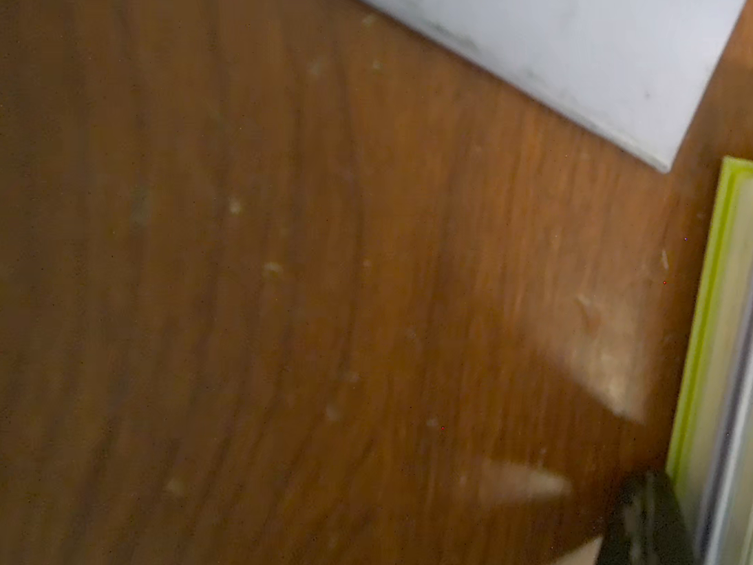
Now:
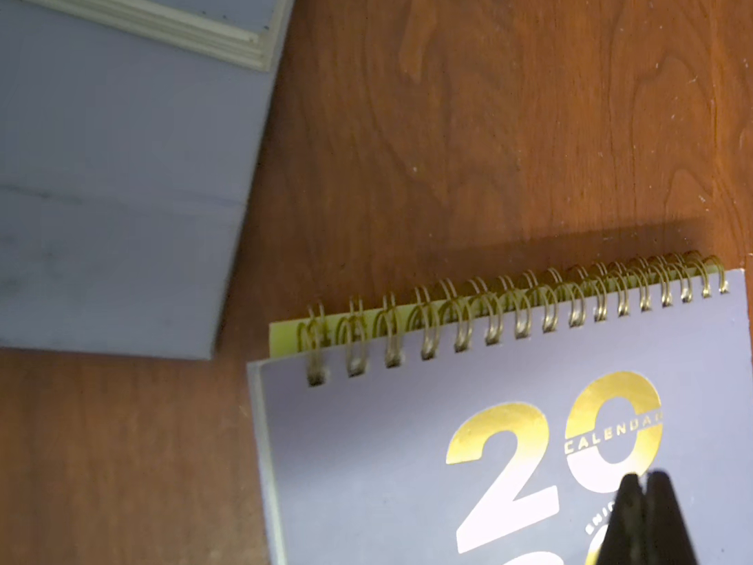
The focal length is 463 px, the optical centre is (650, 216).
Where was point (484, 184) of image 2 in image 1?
out of view
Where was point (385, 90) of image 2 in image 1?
out of view
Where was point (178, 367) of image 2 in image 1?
[618, 169]
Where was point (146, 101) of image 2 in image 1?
out of view
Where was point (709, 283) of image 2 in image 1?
out of view
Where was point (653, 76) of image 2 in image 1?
out of view
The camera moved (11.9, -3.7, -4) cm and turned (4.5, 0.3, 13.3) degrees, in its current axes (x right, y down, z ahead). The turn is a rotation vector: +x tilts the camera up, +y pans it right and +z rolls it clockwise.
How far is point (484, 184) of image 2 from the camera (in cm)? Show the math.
Same point in image 1: out of view, so can't triangulate
Depth ≈ 15.9 cm
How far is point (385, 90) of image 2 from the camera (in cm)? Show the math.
Same point in image 1: out of view, so can't triangulate
Depth ≈ 14.4 cm
